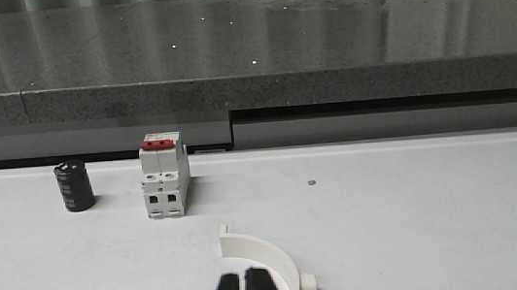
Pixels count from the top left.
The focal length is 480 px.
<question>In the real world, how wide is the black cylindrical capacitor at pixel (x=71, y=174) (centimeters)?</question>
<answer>About 2.8 cm, judging by the image.</answer>
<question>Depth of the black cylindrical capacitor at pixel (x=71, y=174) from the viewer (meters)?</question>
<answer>0.477 m or so.</answer>
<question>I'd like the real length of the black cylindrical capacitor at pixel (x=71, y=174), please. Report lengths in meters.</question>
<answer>It comes to about 0.052 m.</answer>
